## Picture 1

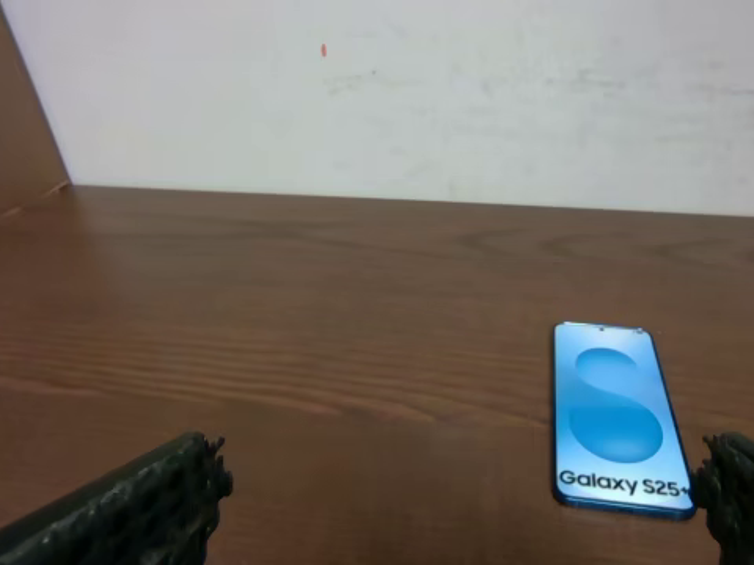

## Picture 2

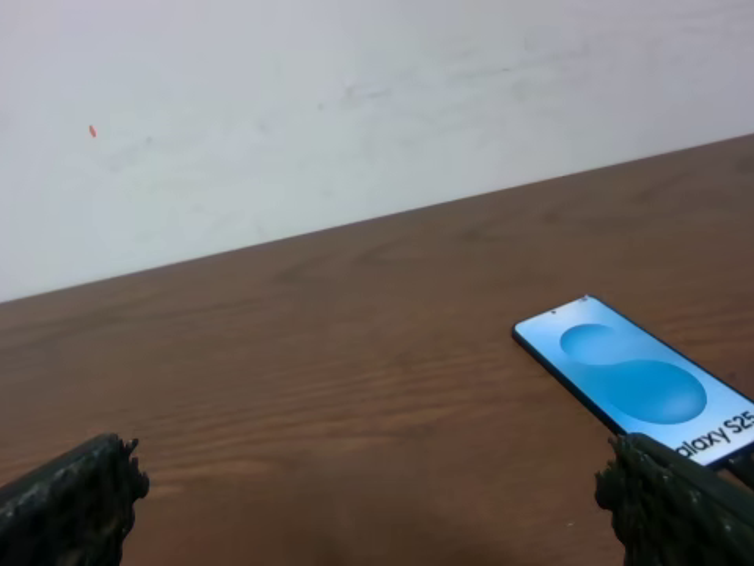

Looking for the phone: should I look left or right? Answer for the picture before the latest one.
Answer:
Right
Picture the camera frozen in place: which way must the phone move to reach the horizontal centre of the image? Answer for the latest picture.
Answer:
Left
